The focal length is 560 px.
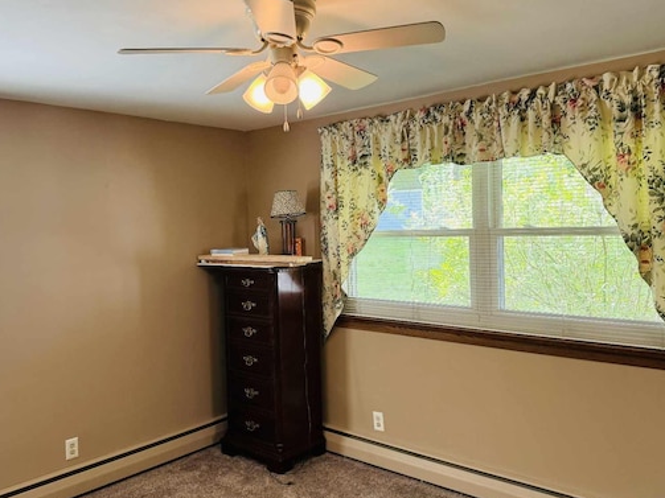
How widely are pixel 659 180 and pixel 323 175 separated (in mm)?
1890

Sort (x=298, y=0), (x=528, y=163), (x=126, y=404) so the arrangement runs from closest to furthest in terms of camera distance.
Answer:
(x=298, y=0) < (x=528, y=163) < (x=126, y=404)

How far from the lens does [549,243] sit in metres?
2.89

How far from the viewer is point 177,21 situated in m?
1.90

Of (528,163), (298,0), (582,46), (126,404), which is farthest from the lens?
(126,404)

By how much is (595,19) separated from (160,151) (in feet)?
8.63

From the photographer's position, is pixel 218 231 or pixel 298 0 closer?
pixel 298 0

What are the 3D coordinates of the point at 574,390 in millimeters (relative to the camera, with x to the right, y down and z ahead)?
(1191, 698, 2835)

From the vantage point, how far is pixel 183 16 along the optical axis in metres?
1.85

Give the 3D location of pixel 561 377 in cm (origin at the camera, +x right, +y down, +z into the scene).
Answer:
(114, 64, 287)

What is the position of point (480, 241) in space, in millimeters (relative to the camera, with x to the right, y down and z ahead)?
(810, -44, 3119)

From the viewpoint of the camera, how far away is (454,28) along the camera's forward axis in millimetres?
2110

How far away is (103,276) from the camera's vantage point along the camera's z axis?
3.36 m

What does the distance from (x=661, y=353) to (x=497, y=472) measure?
3.53ft

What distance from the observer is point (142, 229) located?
140 inches

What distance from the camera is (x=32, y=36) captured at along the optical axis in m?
1.97

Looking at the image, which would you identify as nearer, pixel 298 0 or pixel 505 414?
pixel 298 0

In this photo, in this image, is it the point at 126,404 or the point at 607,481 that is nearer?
the point at 607,481

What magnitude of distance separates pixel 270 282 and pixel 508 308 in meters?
1.39

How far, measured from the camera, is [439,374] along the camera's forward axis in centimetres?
329

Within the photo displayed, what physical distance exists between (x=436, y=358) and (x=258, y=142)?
6.65ft

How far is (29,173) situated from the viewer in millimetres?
3005

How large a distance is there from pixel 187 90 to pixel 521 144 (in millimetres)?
1731
